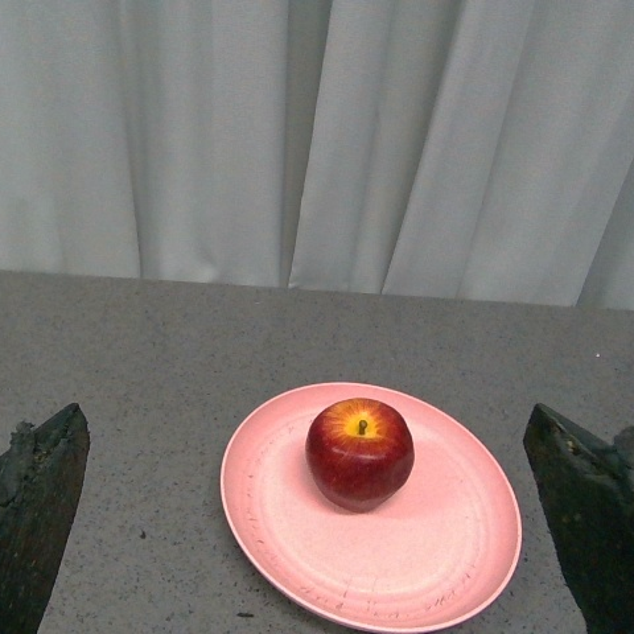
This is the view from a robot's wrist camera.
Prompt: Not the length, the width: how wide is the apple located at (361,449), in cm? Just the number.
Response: 7.7

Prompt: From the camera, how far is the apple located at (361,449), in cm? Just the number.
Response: 37.2

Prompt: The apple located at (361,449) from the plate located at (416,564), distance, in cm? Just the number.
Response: 9.1

